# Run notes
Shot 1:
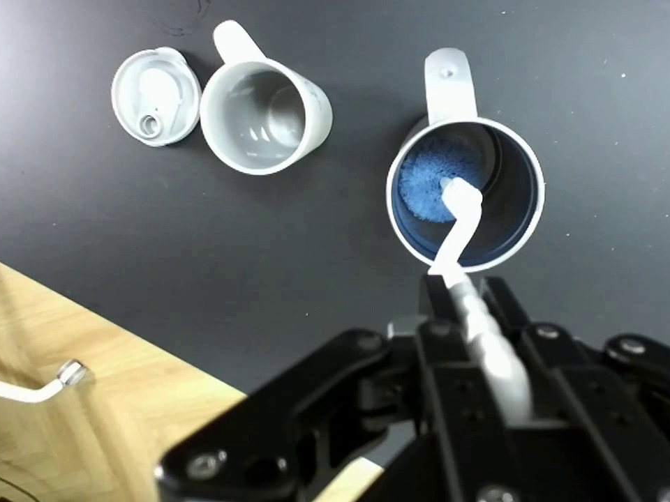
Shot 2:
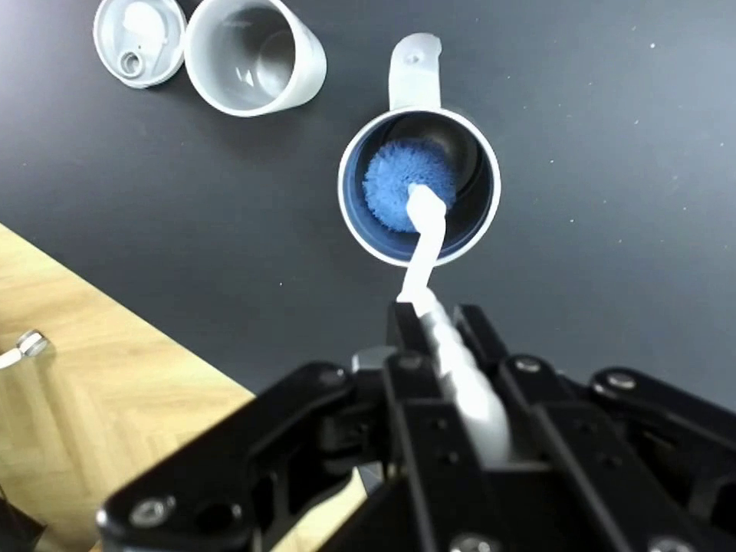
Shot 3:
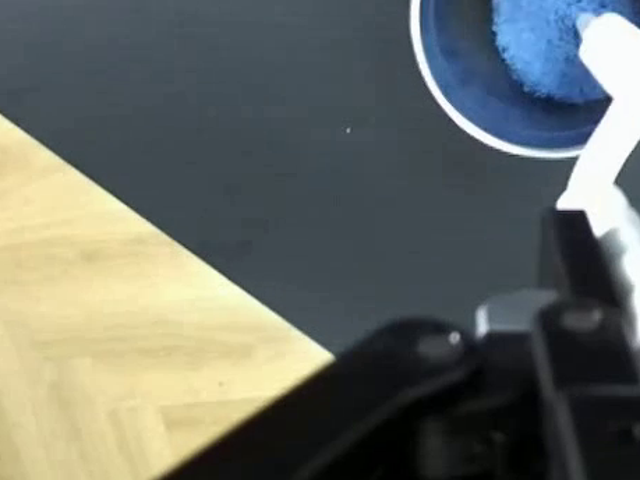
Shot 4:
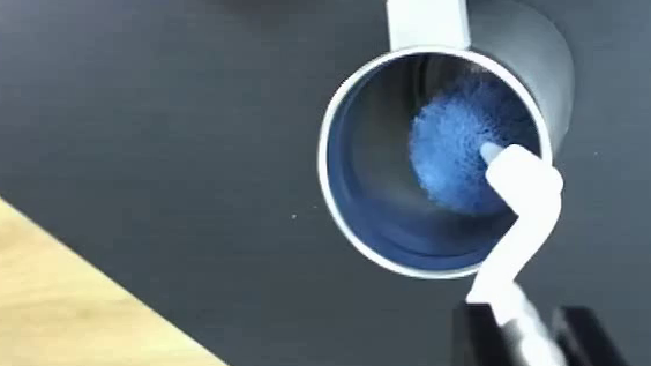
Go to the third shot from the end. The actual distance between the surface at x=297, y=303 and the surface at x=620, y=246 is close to 31cm.
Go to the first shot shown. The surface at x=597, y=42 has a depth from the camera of 44cm.
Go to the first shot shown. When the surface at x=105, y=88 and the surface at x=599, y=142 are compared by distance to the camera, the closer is the surface at x=599, y=142.
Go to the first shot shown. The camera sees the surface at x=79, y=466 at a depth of 167cm.
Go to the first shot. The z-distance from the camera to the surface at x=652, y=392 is 11cm.
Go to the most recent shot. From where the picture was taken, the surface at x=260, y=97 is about 56cm away.
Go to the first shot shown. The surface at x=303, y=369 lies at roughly 11cm from the camera.
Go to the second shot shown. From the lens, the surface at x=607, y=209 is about 51cm away.
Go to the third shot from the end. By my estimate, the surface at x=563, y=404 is 11cm from the camera.
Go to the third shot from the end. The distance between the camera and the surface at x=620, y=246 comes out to 52cm.
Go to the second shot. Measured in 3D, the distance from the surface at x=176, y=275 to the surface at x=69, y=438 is 131cm.
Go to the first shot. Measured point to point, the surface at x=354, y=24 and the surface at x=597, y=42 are 22cm apart.
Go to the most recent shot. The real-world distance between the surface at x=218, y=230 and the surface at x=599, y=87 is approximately 27cm.
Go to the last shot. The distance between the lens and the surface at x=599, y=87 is 50cm.
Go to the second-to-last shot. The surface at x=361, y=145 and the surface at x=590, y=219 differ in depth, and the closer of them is the surface at x=590, y=219.
